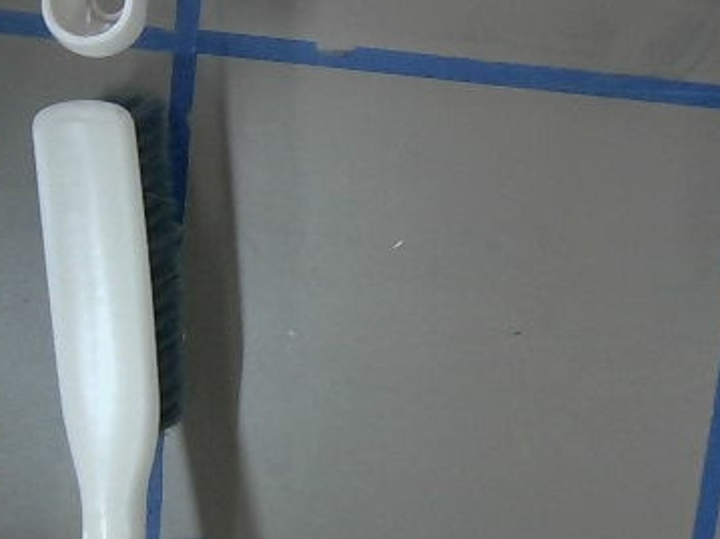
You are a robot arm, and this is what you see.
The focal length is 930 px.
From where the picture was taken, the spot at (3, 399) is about 43 cm away.
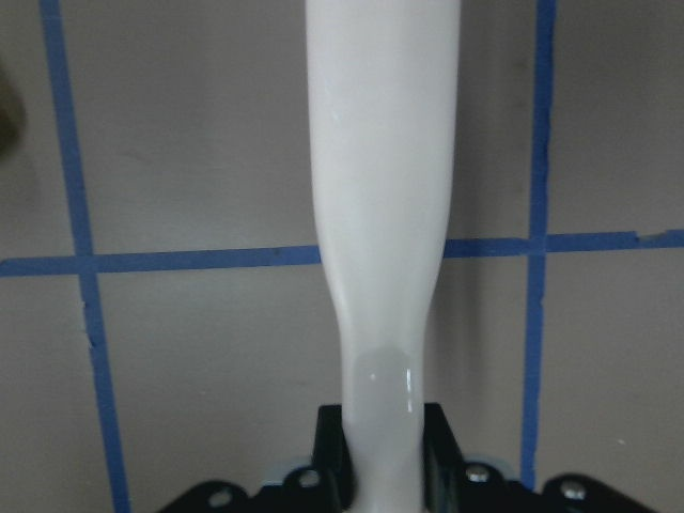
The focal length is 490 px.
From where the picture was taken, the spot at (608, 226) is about 26 cm away.
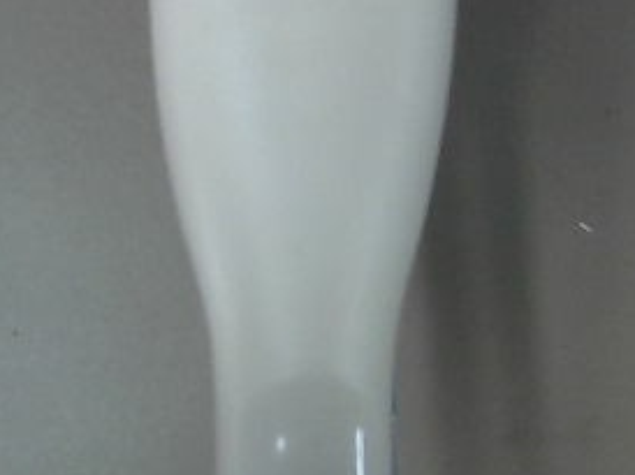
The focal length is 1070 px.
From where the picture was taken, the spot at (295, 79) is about 14 cm away.
